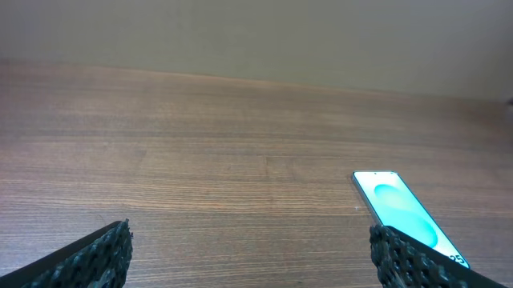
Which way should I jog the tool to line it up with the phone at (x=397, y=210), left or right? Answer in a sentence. With respect to the fingers, the phone at (x=397, y=210) is located on the right.
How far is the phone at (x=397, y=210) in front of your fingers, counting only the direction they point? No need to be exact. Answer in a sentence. Projected onto the approach axis, the distance from the fingertips to the phone at (x=397, y=210) comes to 0.17 metres.
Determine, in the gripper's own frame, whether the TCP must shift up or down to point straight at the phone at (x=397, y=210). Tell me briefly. Move down.
